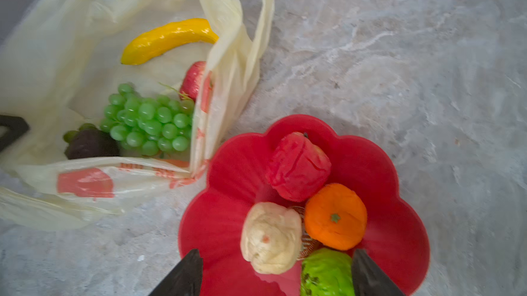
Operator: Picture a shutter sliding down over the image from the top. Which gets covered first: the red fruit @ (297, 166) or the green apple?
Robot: the red fruit
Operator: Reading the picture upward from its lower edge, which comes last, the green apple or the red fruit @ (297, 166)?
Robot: the red fruit
